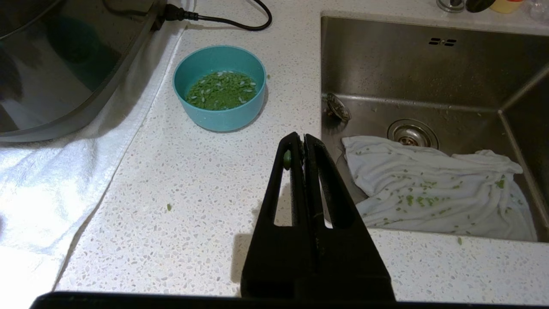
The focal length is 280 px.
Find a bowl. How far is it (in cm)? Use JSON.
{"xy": [220, 87], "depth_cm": 35.1}
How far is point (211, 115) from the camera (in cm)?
29.2
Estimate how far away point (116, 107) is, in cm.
32.6
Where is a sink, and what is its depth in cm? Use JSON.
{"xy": [429, 86], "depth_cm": 56.1}
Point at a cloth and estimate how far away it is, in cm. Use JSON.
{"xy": [437, 188], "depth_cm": 48.8}
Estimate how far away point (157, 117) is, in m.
0.34
